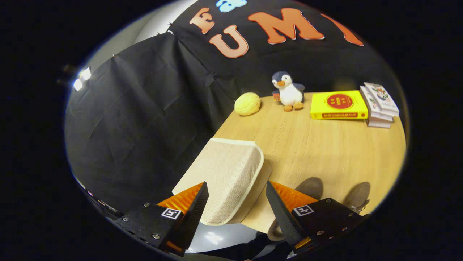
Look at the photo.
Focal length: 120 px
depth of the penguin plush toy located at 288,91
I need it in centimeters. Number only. 51.5
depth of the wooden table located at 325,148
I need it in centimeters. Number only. 32.2
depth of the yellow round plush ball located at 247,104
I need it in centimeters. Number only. 65.1
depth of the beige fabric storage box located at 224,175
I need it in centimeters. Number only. 25.4
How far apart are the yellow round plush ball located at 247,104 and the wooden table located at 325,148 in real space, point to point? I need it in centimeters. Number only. 48.2
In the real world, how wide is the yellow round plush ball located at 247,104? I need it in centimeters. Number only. 15.3
